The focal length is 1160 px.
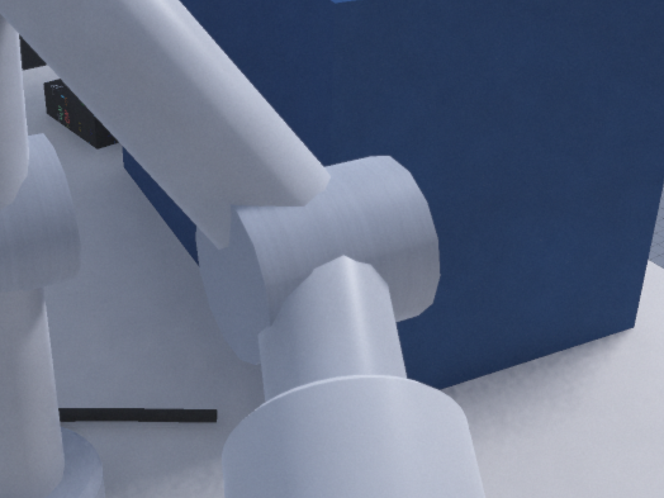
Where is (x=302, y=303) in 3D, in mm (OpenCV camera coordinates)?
(-9, 16, 348)

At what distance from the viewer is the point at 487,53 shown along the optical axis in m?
0.51

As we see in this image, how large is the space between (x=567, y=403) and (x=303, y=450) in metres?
0.33

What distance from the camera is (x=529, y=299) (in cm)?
60.3

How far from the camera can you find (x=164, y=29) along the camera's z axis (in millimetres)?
346

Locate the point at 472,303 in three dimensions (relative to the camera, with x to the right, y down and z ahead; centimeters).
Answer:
(7.1, 2.7, 58.4)

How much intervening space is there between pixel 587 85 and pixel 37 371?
28.2 cm

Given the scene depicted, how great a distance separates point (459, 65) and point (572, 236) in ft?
0.44

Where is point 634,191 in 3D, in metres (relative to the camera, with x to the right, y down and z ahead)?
(0.157, -0.030, 0.600)

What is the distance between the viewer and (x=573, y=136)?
1.834 feet

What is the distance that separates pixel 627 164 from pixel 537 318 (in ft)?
0.31

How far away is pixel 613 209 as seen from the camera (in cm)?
59.9

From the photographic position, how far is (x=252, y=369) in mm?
615

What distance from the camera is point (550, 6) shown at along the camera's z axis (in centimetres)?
51.3

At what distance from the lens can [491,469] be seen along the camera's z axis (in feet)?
1.82

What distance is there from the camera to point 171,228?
28.78 inches
